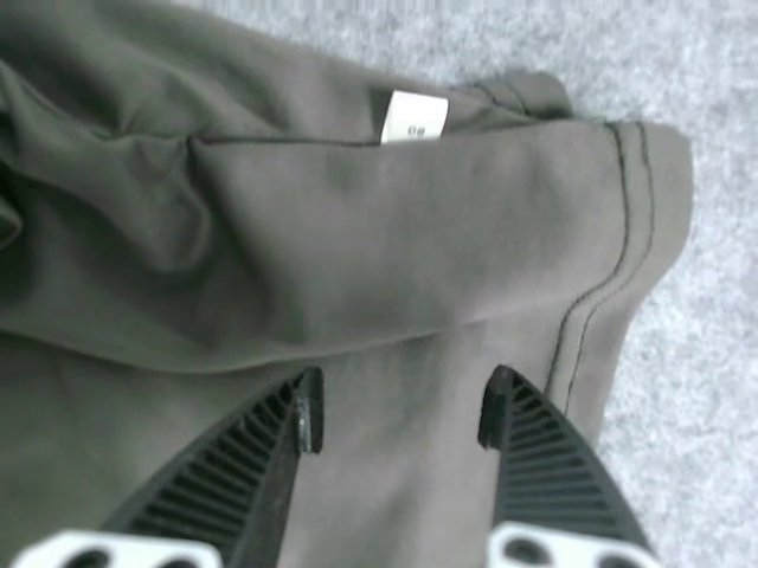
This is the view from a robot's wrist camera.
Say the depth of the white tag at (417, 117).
Approx. 0.15 m

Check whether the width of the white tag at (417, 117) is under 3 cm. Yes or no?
Yes

